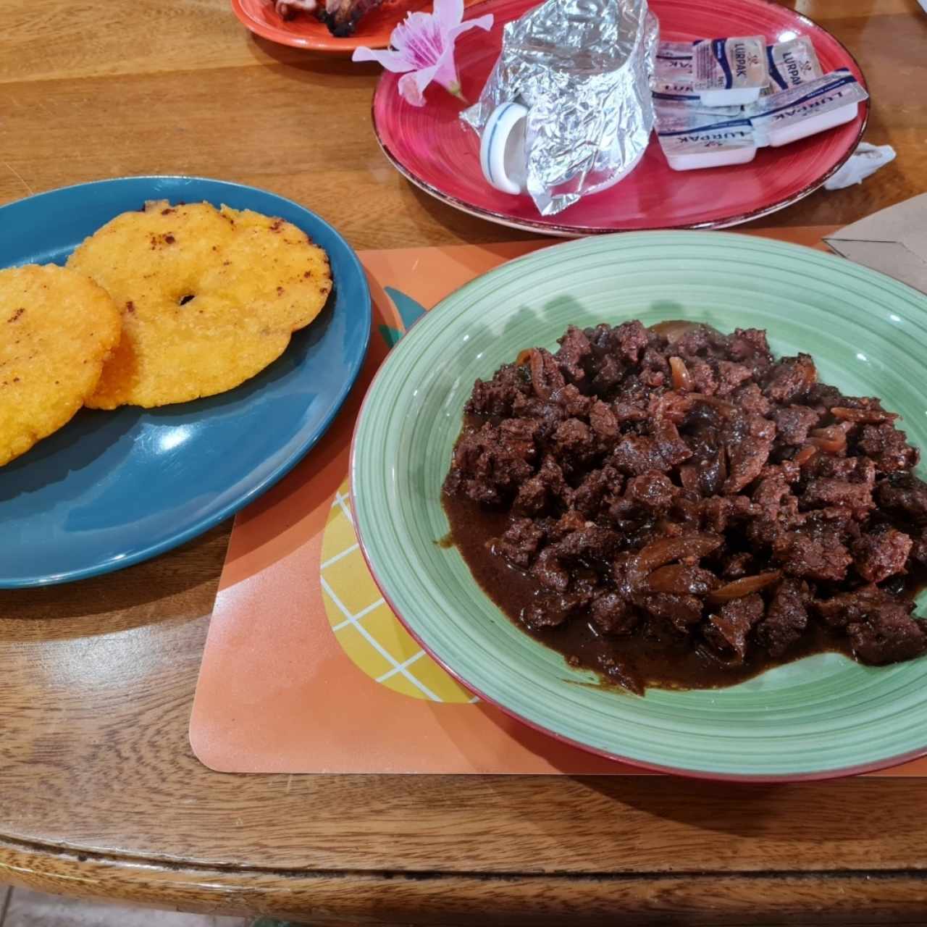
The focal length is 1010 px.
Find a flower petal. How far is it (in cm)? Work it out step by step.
Pixel: (384, 59)
Opposite edges: (354, 51), (414, 66)
Apparent size = √((414 − 354)² + (66 − 51)²) = 62 px
Physical size ≈ 3.2 cm
Distance = focal length × physical size ÷ apparent size = 1010 × 3.2 ÷ 62 = 52.1 cm
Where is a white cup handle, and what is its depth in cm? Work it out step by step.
Pixel: (504, 148)
Opposite edges: (503, 192), (506, 103)
Apparent size = √((506 − 503)² + (192 − 103)²) = 89 px
Physical size ≈ 4.2 cm
Distance = focal length × physical size ÷ apparent size = 1010 × 4.2 ÷ 89 = 47.7 cm
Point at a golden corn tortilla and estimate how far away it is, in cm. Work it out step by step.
Pixel: (199, 298)
Opposite edges: (88, 400), (324, 252)
Apparent size = √((324 − 88)² + (400 − 252)²) = 279 px
Physical size ≈ 12.5 cm
Distance = focal length × physical size ÷ apparent size = 1010 × 12.5 ÷ 279 = 45.3 cm
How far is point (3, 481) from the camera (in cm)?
41.5
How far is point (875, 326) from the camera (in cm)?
40.4
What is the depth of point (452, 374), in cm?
40.9
